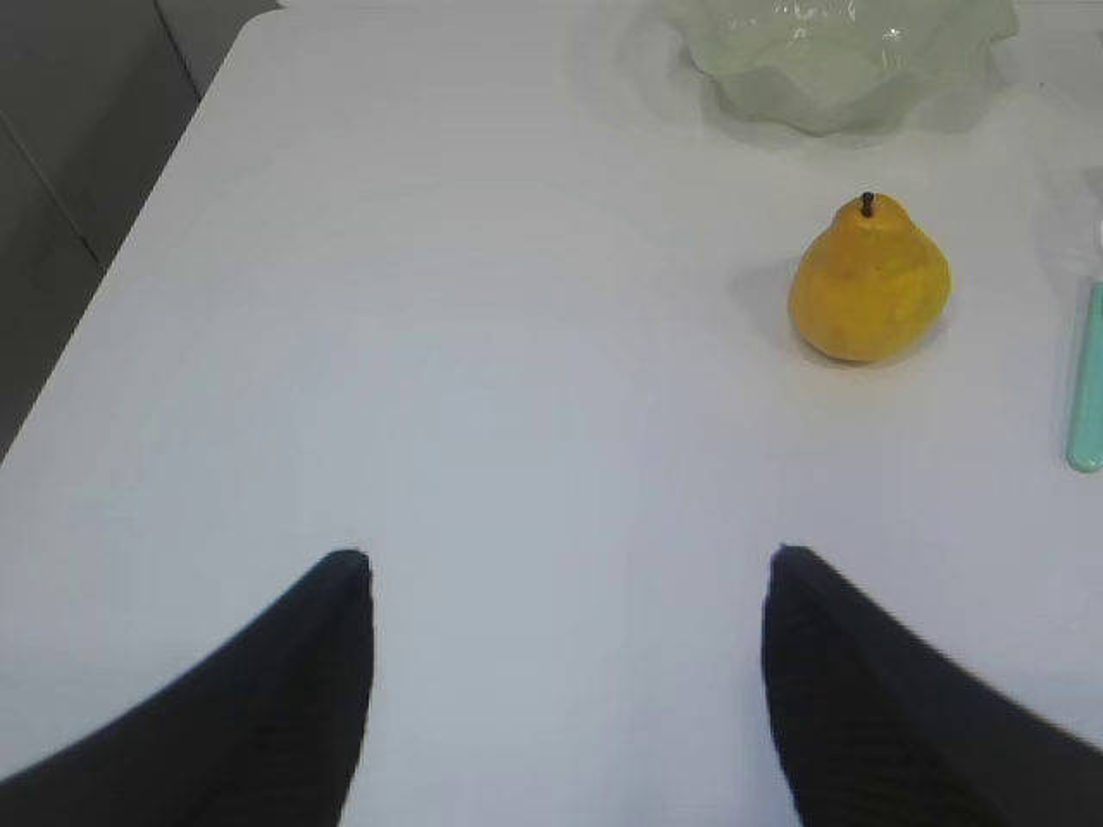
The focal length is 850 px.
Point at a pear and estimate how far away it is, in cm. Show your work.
Pixel: (871, 285)
Edge pixels: (813, 349), (920, 230)
Span in the image = sqrt((920 - 813)^2 + (349 - 230)^2) = 160 px
True span ≈ 7.2 cm
Distance from the camera = focal length * true span / span in the image = 850 * 7.2 / 160 = 38.2 cm
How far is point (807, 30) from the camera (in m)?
0.61
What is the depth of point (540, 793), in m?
0.32
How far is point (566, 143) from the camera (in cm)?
55.2
